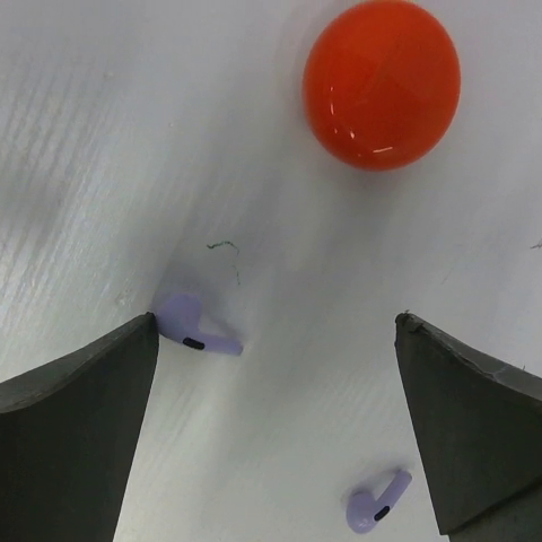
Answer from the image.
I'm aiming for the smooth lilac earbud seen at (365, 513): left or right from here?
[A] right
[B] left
[A] right
